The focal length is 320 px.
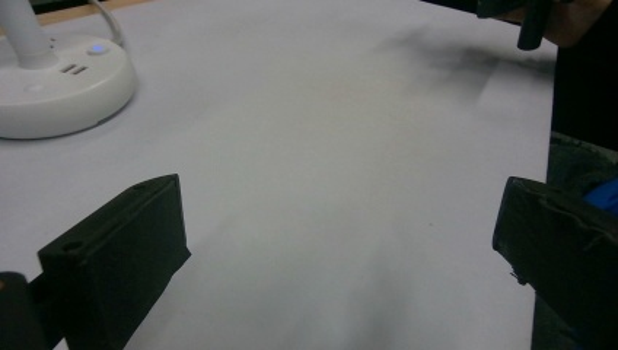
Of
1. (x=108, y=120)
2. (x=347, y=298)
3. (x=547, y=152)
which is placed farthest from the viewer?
(x=547, y=152)

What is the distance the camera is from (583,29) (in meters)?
0.340

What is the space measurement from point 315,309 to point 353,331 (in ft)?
0.066

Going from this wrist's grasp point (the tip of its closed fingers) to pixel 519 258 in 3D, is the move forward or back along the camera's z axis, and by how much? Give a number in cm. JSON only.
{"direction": "back", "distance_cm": 3.4}

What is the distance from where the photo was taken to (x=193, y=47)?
34.2cm

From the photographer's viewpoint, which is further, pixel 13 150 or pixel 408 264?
pixel 13 150

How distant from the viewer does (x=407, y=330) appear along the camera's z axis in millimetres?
149

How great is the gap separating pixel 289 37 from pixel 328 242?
295 millimetres

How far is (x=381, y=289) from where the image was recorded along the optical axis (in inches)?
6.41

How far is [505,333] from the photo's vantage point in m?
0.153

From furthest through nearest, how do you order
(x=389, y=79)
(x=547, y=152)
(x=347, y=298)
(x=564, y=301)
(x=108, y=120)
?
(x=389, y=79) > (x=547, y=152) > (x=108, y=120) > (x=347, y=298) > (x=564, y=301)

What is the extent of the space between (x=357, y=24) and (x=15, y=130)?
0.398 m

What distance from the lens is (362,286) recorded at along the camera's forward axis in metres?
0.163

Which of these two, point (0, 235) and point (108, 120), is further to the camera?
point (108, 120)

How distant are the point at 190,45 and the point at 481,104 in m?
0.312

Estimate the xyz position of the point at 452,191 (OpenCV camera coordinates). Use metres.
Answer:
(0.100, 0.011, 0.220)

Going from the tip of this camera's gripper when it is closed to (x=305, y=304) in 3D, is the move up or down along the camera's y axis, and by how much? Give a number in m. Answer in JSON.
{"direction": "down", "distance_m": 0.055}

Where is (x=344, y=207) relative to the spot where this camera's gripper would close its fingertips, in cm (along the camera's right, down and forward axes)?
(1.3, 1.3, 8.6)

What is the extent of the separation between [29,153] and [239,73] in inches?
6.99

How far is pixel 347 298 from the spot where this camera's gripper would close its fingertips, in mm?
70

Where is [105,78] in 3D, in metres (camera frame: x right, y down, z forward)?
(-0.149, -0.071, 0.230)

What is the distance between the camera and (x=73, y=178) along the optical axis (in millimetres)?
195

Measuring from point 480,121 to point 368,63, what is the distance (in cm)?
13.7

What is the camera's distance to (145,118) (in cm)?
24.5

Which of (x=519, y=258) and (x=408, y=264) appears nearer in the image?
(x=519, y=258)

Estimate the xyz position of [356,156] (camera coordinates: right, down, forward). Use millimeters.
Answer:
(35, -14, 237)

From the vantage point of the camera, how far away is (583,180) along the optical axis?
320mm
